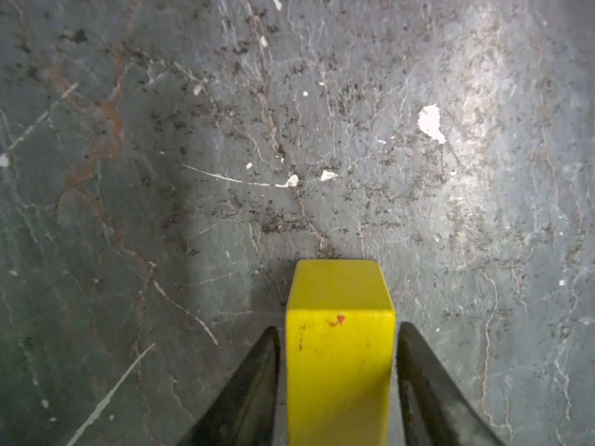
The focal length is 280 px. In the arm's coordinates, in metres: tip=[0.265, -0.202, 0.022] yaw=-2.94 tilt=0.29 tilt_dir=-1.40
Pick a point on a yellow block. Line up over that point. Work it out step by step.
Yellow block: at (339, 354)
Spot straight below the gripper: (338, 343)
Gap right in the image ~ 0.000 m
Gap up in the image ~ 0.012 m (measured in the arm's xy plane; from this camera angle, the point appears below the landing spot)
Image right, in the arm's axes = (cos(yaw), sin(yaw)) = (cos(-2.94), sin(-2.94)) = (-0.980, -0.200)
Image up, in the arm's axes = (-sin(yaw), cos(yaw)) = (0.200, -0.980)
Move = gap right * image right + gap up * image up = 0.000 * (-0.980, -0.200) + 0.012 * (0.200, -0.980) = (0.002, -0.012) m
New position = tip + move = (0.265, -0.202) + (0.002, -0.012) = (0.267, -0.214) m
Distance to move = sqrt(0.002**2 + (-0.012)**2) = 0.012 m
Lined up before the move (within 0.02 m)? 0.012 < 0.02, so yes
